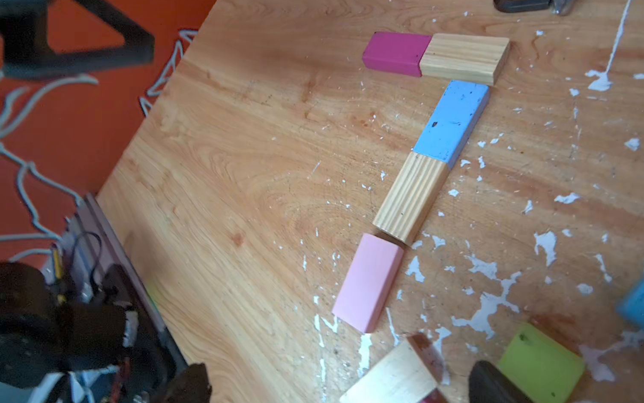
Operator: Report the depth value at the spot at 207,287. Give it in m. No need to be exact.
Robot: 0.30 m.
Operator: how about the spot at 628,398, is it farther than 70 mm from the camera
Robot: Yes.
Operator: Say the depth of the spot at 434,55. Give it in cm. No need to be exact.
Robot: 23 cm.
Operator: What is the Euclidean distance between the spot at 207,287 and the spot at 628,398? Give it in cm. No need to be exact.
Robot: 32 cm.
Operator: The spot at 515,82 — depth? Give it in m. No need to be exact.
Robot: 0.21 m.
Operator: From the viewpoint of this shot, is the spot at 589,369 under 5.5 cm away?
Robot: No.
